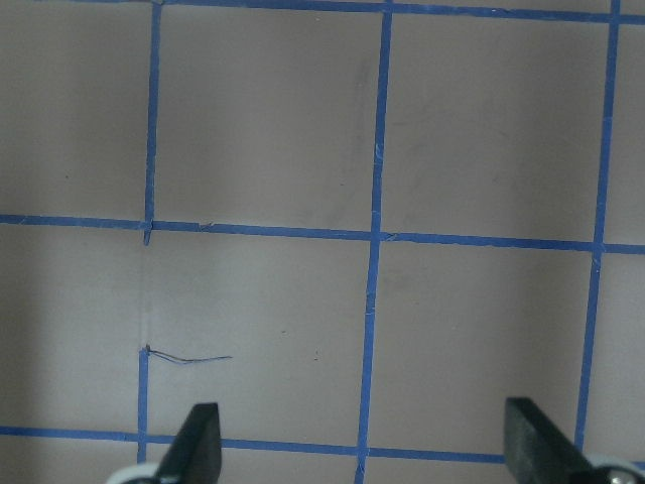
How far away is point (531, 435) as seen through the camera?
4.94 inches

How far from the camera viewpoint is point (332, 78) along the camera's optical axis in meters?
0.497

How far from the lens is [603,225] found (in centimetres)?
50.1

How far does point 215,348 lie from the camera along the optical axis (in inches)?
20.43

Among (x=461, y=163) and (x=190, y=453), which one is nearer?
(x=190, y=453)

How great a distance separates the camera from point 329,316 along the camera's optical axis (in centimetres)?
51.4

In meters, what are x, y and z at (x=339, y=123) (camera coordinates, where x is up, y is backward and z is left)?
(0.126, -0.500, -0.015)

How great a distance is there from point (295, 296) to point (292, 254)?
47 mm

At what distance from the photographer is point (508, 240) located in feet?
1.655

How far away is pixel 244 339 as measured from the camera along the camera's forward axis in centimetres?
51.8

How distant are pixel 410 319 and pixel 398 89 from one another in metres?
0.247

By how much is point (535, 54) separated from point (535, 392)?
14.29 inches

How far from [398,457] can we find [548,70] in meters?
0.449

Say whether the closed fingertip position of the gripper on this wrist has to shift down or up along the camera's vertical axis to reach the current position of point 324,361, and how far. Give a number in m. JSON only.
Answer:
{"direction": "down", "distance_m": 0.074}

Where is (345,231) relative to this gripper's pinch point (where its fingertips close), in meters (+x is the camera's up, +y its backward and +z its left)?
(0.069, -0.347, -0.010)

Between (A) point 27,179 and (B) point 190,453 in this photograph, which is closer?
(B) point 190,453

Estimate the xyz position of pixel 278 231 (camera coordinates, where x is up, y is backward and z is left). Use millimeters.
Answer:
(12, -508, 50)

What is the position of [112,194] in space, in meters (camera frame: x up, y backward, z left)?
(0.052, -0.510, 0.231)

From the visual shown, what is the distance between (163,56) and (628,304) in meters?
0.566

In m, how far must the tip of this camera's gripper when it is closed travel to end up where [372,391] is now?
0.376

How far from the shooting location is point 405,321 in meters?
0.513

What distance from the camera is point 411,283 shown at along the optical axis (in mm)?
510

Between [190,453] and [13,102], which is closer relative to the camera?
[190,453]

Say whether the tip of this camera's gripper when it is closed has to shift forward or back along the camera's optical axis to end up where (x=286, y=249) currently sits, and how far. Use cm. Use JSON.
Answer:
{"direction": "forward", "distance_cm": 35.0}

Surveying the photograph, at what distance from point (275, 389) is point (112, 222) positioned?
257 millimetres
